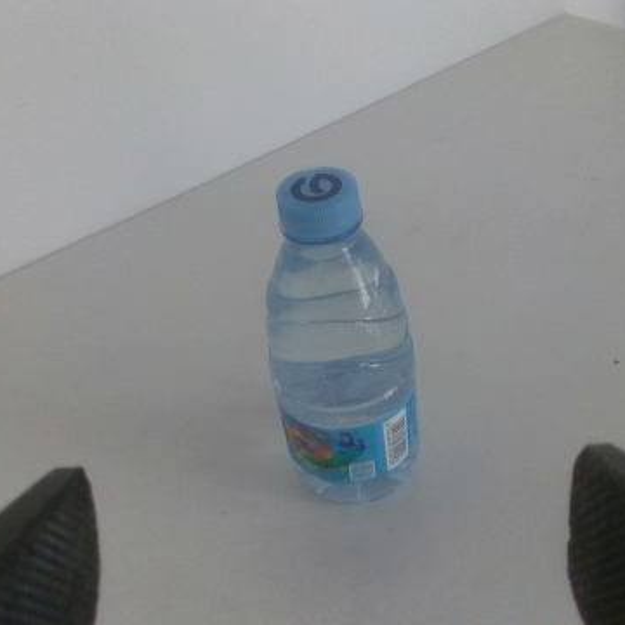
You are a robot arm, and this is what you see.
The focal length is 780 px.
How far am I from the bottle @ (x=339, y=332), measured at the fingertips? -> 20.3 cm
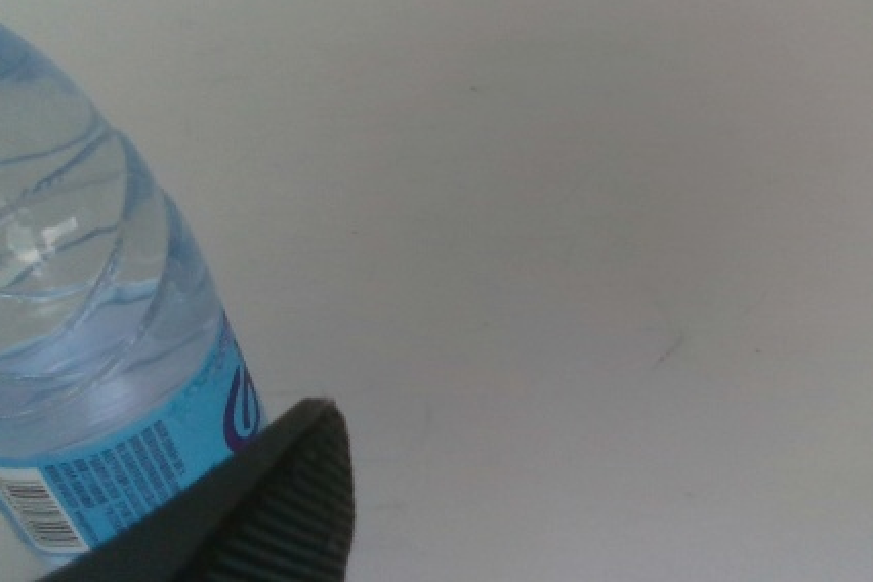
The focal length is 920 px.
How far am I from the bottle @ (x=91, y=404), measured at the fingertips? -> 12.4 cm
